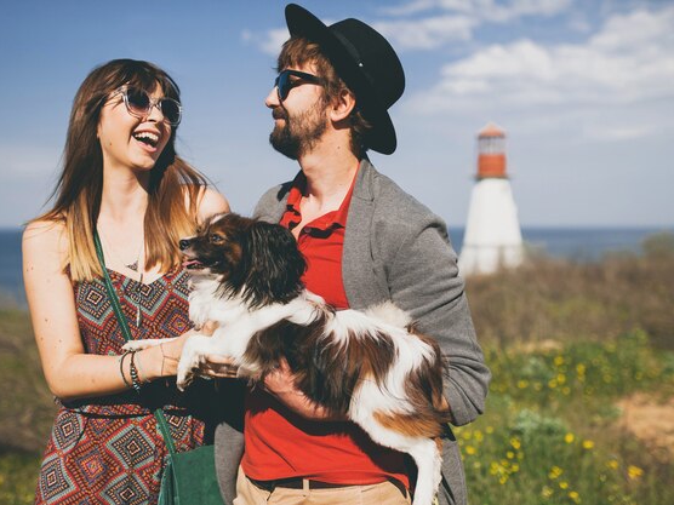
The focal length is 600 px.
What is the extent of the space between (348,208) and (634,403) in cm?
782

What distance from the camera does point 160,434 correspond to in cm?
272

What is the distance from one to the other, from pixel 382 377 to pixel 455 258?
23.2 inches

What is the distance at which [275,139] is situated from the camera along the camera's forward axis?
2.89 m

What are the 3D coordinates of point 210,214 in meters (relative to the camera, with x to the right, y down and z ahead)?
(-0.66, -0.20, 3.15)

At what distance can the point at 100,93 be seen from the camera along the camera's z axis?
2996 mm

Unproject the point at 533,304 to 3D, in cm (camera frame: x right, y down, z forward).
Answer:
(420, 111, 1280)

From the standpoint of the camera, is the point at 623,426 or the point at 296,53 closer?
the point at 296,53

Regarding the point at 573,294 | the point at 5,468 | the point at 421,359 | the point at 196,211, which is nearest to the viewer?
the point at 421,359

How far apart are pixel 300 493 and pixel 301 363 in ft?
1.70

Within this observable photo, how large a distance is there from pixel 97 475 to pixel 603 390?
8.19 meters

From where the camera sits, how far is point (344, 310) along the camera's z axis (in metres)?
2.65

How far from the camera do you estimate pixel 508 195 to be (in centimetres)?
2427

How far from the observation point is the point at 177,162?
10.8ft

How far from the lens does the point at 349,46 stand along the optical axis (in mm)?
2748

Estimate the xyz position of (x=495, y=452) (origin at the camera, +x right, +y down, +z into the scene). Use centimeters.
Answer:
(148, 187, 560)

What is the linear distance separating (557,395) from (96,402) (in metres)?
7.32

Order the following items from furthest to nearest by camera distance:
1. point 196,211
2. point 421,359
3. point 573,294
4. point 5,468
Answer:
point 573,294 → point 5,468 → point 196,211 → point 421,359

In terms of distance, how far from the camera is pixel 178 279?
9.62 ft

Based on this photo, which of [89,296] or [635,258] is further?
[635,258]

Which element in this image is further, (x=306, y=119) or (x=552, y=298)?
(x=552, y=298)

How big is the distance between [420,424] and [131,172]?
1892mm

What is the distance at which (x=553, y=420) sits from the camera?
597cm
